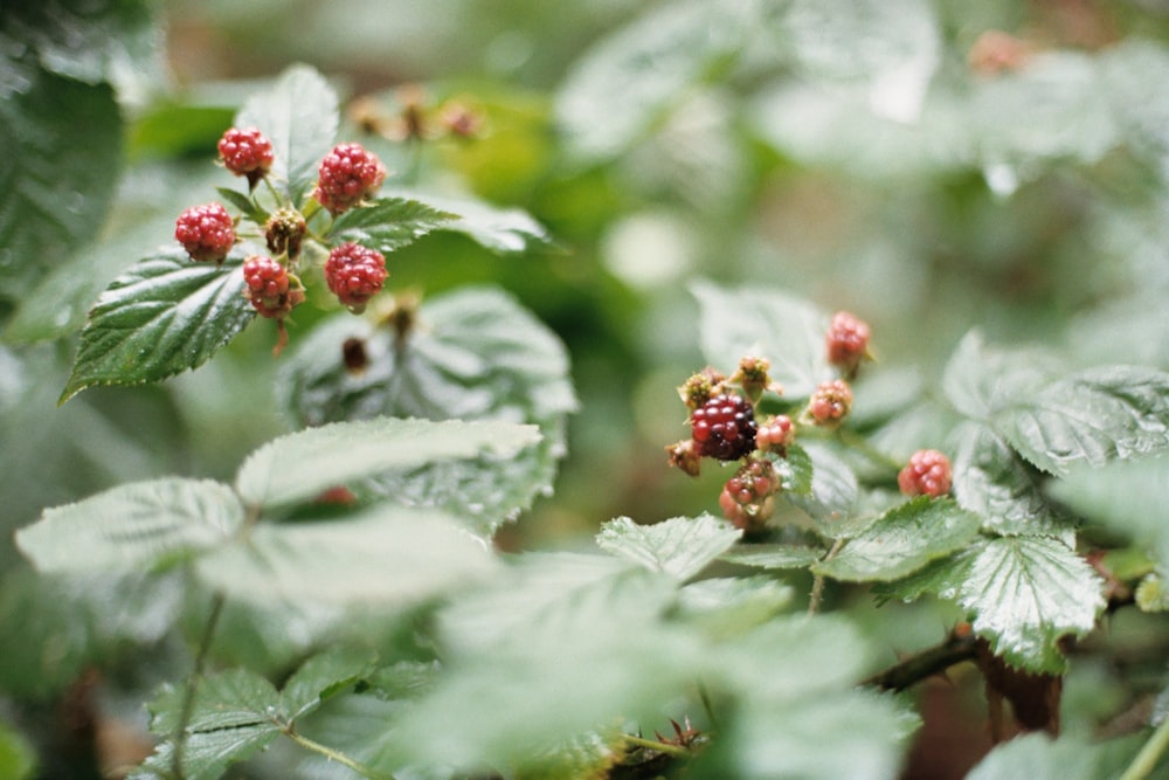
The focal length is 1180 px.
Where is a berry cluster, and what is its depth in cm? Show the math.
Pixel: (289, 226)
Endpoints: (186, 209), (385, 259)
Apparent span = sqrt((385 - 186)^2 + (259 - 209)^2) = 205 px
Physical span ≈ 4.3 cm
Depth = focal length * physical span / apparent span = 1180 * 4.3 / 205 = 24.8 cm
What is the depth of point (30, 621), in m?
0.347
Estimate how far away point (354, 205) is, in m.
0.253
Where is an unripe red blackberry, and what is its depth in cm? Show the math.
Pixel: (347, 177)
Endpoints: (319, 202), (375, 154)
Apparent span = sqrt((375 - 319)^2 + (202 - 154)^2) = 74 px
Physical span ≈ 1.6 cm
Depth = focal length * physical span / apparent span = 1180 * 1.6 / 74 = 25.5 cm
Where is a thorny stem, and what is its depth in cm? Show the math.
Pixel: (926, 663)
Endpoints: (862, 684), (976, 641)
Apparent span = sqrt((976 - 862)^2 + (684 - 641)^2) = 122 px
Physical span ≈ 2.7 cm
Depth = focal length * physical span / apparent span = 1180 * 2.7 / 122 = 26.1 cm
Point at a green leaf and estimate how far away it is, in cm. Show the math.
Pixel: (350, 559)
Endpoints: (195, 568), (490, 552)
Apparent span = sqrt((490 - 195)^2 + (568 - 552)^2) = 295 px
Physical span ≈ 4.8 cm
Depth = focal length * physical span / apparent span = 1180 * 4.8 / 295 = 19.2 cm
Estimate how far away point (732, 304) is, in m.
0.310
